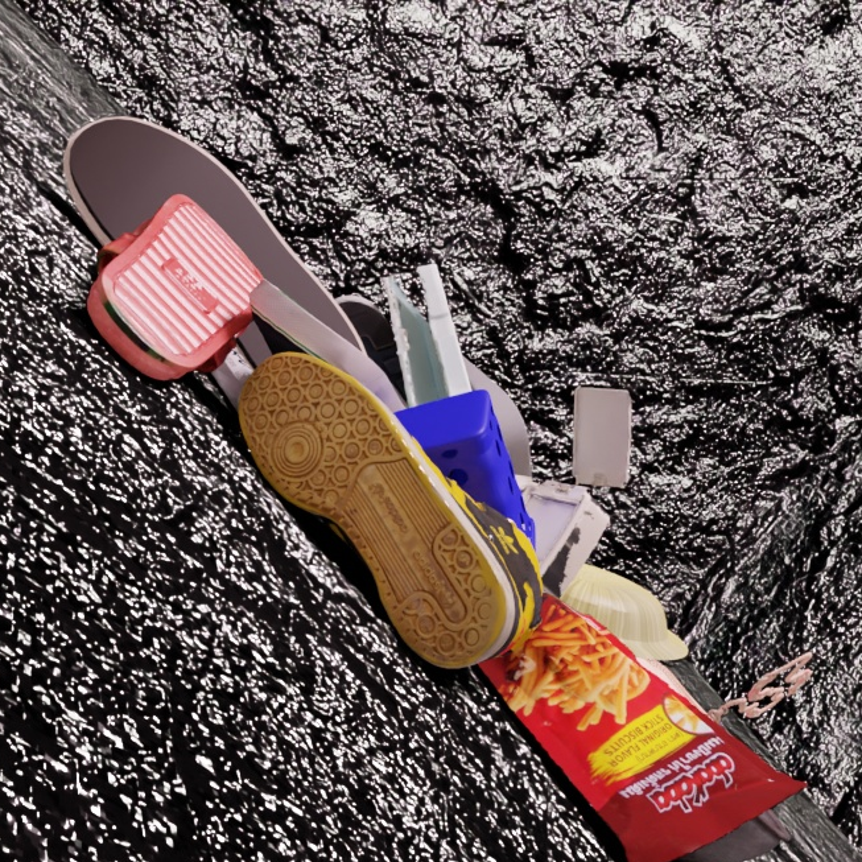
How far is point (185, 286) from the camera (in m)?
0.759
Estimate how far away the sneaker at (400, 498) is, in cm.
76.2
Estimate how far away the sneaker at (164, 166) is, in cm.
98.9
